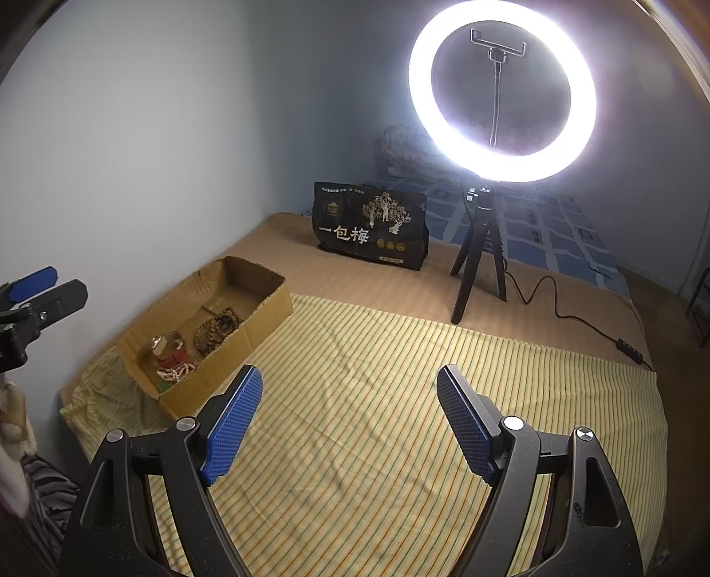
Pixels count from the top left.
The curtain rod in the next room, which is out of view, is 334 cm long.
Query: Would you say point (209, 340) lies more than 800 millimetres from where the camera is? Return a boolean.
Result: false
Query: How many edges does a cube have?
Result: A cube has 12 edges.
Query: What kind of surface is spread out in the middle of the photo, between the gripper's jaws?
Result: It is a bed or similar flat surface covered with a striped cloth.
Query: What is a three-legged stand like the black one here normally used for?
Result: Holding equipment steady
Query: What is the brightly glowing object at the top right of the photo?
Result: A ring light
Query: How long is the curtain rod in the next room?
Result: The curtain rod in the next room is 334 cm long.
